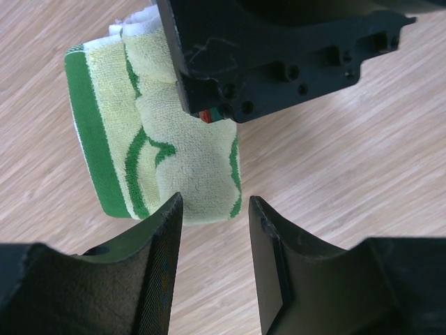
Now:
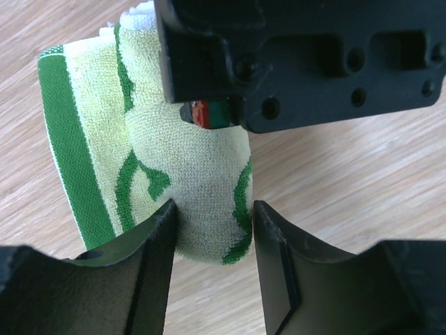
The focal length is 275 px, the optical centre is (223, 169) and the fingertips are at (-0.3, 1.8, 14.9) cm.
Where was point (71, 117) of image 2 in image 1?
[90, 101]
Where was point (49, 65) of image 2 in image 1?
[72, 60]
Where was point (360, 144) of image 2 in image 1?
[336, 100]
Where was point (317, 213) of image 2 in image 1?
[305, 161]
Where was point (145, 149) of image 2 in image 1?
[152, 125]
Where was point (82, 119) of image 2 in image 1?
[99, 103]
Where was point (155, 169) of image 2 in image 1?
[162, 142]
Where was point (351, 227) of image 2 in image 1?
[335, 169]
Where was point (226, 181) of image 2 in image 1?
[223, 149]
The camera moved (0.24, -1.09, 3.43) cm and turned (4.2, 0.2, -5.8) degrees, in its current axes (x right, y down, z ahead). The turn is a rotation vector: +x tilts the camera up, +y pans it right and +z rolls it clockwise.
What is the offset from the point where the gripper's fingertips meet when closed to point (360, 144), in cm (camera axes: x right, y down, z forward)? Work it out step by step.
In image 1: (336, 100)
Lens distortion: small
With the camera's turn undone = (336, 100) rotated by (-4.2, -0.2, 5.8) degrees = (339, 133)
Shift in x = 339 - 360 = -21 px
Pixels from centre = 339 - 223 = 116 px
Depth = (focal length × move right - pixels from centre × move ahead) / shift = (275 × 0.24 - 116 × 3.43) / (-21) = (66 - 397.88) / (-21) = -331.88 / (-21) = 15.8 cm
Right of the camera = (x - centre x) × depth / focal length = (360 - 223) × 15.8 / 275 = 7.9 cm
Down from the camera = (y - centre y) × depth / focal length = (144 - 169) × 15.8 / 275 = -1.4 cm
Offset = (right, down, depth) - fingertips = (7.9, -1.4, 15.8) - (-0.3, 1.8, 14.9) = (8.2, -3.2, 0.9) cm
Would the fingertips close on that exact spot? no
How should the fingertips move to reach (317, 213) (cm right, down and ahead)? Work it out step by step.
In image 1: (305, 161)
Lens distortion: small
With the camera's turn undone = (305, 161) rotated by (-4.2, -0.2, 5.8) degrees = (303, 189)
Shift in y = 189 - 213 = -24 px
Pixels from centre = 189 - 169 = 20 px
Depth = (focal length × move down - pixels from centre × move ahead) / shift = (275 × (-1.09) - 20 × 3.43) / (-24) = (-299.75 - 68.6) / (-24) = -368.35 / (-24) = 15.3 cm
Right of the camera = (x - centre x) × depth / focal length = (317 - 223) × 15.3 / 275 = 5.2 cm
Down from the camera = (y - centre y) × depth / focal length = (213 - 169) × 15.3 / 275 = 2.4 cm
Offset = (right, down, depth) - fingertips = (5.2, 2.4, 15.3) - (-0.3, 1.8, 14.9) = (5.5, 0.6, 0.4) cm
Would the fingertips close on that exact spot? no
